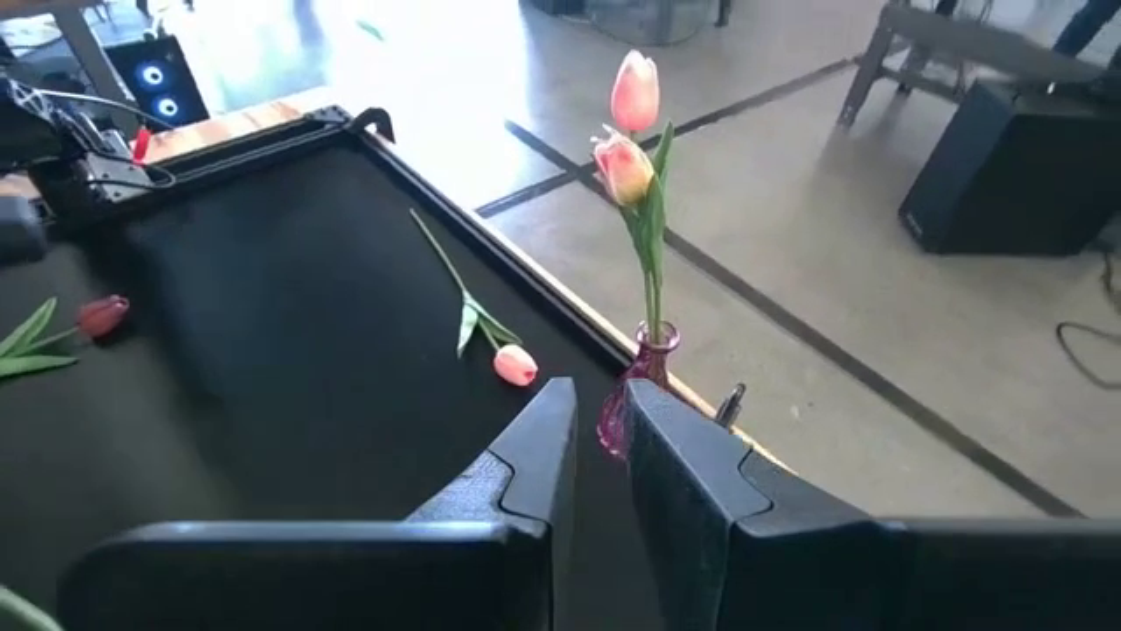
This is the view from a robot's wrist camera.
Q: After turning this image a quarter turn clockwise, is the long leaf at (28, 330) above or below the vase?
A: above
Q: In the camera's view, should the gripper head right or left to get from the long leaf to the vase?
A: right
